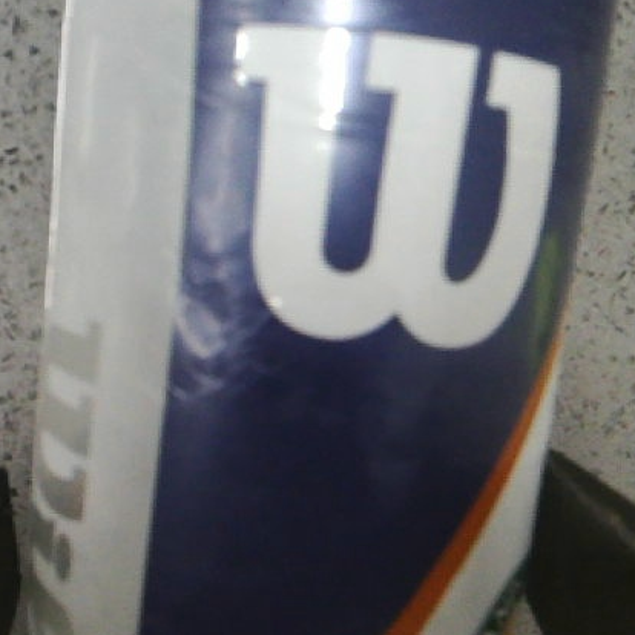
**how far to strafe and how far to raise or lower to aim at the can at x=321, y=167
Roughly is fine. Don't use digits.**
Right: zero centimetres / up: six centimetres.

